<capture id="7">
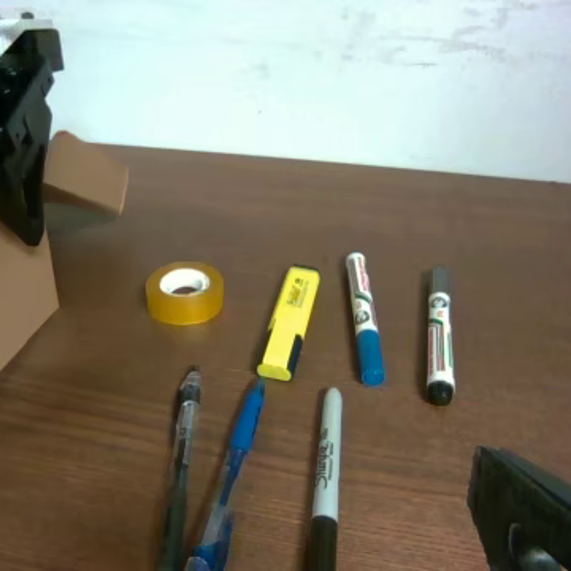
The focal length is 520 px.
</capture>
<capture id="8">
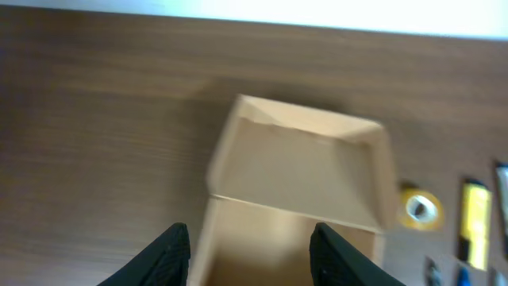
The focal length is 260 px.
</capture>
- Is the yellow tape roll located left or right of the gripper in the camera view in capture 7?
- left
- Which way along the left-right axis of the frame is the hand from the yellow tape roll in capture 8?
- left
